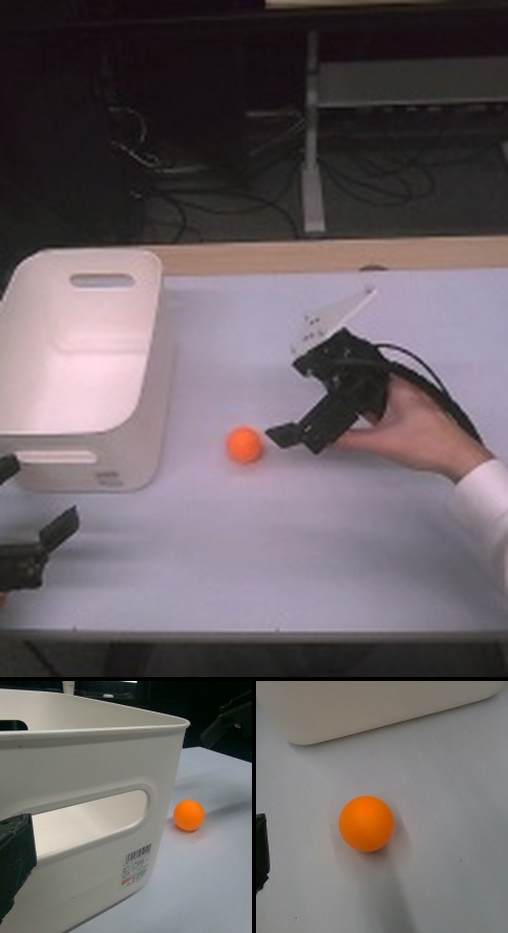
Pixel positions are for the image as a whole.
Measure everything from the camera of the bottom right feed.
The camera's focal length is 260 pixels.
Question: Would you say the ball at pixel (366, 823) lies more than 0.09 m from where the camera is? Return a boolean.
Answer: True

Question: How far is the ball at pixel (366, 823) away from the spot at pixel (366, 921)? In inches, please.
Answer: 2.6

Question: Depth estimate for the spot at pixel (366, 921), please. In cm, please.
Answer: 17.3

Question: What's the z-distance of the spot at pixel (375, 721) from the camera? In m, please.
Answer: 0.239

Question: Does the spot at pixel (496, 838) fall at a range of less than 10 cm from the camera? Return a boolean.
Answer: False

